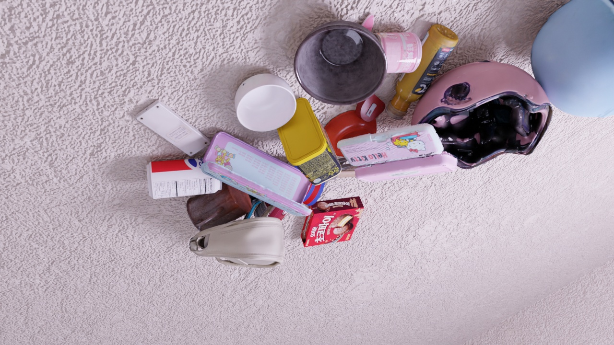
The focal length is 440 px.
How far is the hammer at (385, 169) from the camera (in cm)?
103.3
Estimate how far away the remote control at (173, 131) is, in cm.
78.0
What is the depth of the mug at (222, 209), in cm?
90.3
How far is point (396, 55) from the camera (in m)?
0.709
